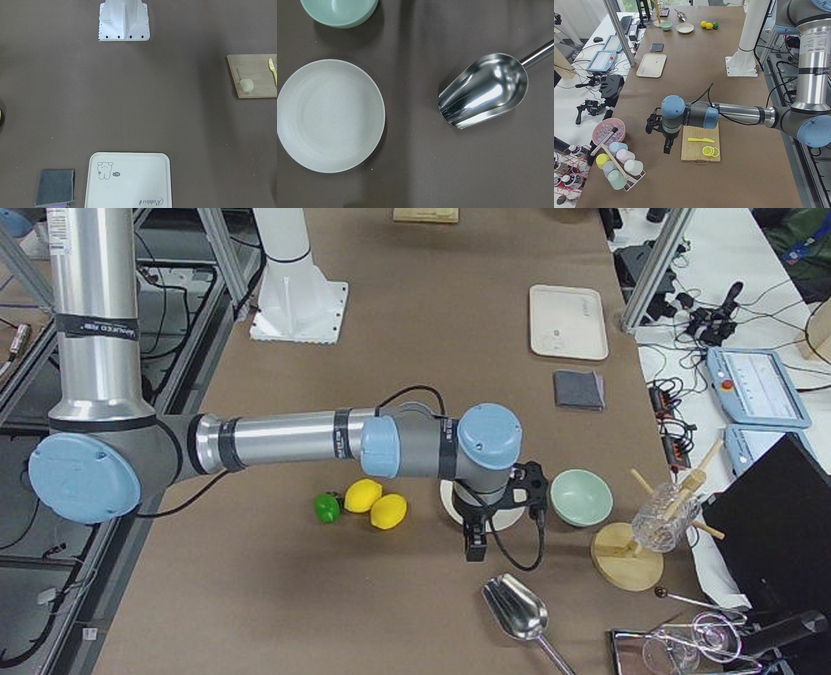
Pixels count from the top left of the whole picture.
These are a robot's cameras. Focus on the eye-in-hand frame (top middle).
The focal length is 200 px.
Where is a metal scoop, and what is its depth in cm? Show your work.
Location: (484, 89)
Edge pixels: (488, 54), (509, 110)
Apparent size = √((509 − 488)² + (110 − 54)²) = 60 px
Physical size ≈ 9.5 cm
Depth = focal length × physical size / apparent size = 200 × 9.5 / 60 = 31.7 cm
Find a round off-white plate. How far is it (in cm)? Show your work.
Location: (329, 114)
Edge pixels: (330, 59), (330, 173)
Apparent size = 173 − 59 = 114 px
Physical size ≈ 20.1 cm
Depth = focal length × physical size / apparent size = 200 × 20.1 / 114 = 35.3 cm
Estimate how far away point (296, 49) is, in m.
0.382
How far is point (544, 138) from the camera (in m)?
0.348
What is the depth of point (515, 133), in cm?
35.1
